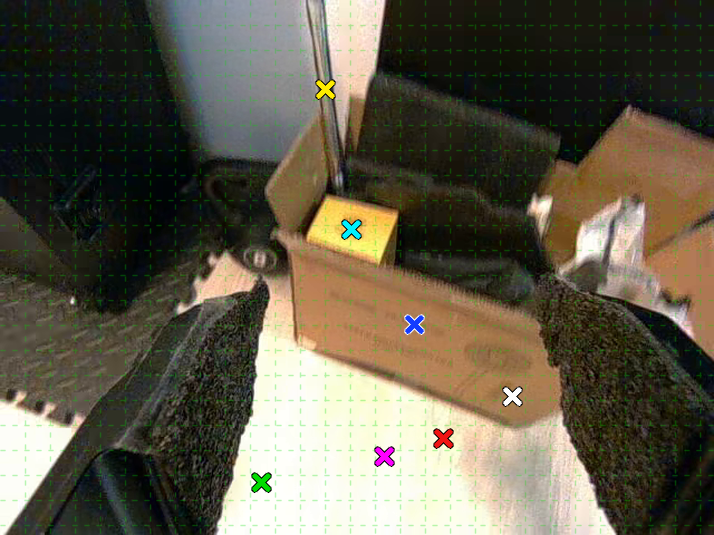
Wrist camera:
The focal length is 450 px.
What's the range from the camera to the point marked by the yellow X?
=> 56.0cm.
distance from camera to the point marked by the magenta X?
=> 79.6cm.
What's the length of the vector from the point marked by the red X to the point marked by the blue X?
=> 32.9cm.
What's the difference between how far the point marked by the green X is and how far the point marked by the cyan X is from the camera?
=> 15.1cm.
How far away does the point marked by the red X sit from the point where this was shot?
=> 82.5cm.
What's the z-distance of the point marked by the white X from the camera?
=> 68.6cm.
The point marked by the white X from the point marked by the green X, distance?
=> 43.5cm.
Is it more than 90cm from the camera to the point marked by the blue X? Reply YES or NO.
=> NO.
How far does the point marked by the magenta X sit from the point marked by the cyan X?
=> 43.4cm.
